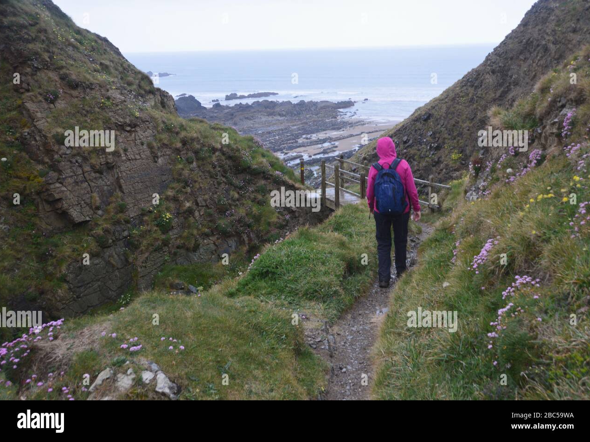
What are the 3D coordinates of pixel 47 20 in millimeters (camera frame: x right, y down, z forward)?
(-11709, -9477, 18732)

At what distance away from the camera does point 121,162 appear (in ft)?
54.6

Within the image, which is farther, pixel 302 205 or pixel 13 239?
pixel 302 205

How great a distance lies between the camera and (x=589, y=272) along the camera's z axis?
393 centimetres

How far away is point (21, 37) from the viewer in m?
17.0

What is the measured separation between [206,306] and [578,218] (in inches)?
207

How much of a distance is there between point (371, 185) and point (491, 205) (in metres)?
2.14

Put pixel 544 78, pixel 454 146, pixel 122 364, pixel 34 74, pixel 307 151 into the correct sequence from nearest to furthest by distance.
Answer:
pixel 122 364, pixel 544 78, pixel 34 74, pixel 454 146, pixel 307 151

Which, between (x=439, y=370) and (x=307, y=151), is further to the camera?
(x=307, y=151)

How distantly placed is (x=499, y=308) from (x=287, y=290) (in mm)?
4065

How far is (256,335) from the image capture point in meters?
5.83

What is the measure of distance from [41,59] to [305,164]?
32.2m

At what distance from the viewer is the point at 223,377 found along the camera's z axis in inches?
185

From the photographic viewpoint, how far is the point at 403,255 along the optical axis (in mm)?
8247

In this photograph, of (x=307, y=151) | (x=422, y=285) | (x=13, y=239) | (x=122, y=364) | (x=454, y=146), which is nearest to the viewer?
(x=122, y=364)

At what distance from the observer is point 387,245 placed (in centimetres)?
785

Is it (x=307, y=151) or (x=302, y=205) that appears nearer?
(x=302, y=205)

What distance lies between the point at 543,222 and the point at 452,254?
2201 mm

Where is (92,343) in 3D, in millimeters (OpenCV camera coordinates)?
(-2466, 1494, 4831)

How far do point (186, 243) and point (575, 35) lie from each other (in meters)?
24.6

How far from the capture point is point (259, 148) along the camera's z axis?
2247 centimetres

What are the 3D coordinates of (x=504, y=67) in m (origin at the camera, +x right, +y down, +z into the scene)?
(14.32, -10.50, 27.03)

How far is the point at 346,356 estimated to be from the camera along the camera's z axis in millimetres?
6195
